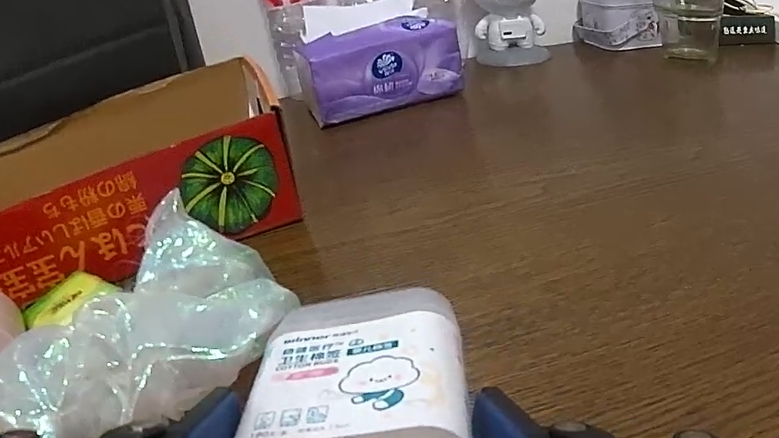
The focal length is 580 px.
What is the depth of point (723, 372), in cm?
18.3
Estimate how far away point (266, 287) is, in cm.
20.9
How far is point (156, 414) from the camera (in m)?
0.186
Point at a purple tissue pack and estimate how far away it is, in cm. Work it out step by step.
Pixel: (393, 63)
Edge pixels: (301, 86), (459, 47)
Apparent size = √((459 - 301)² + (86 - 47)²) = 163 px
Physical size ≈ 14.4 cm
Depth = focal length · physical size / apparent size = 580 · 14.4 / 163 = 51.2 cm
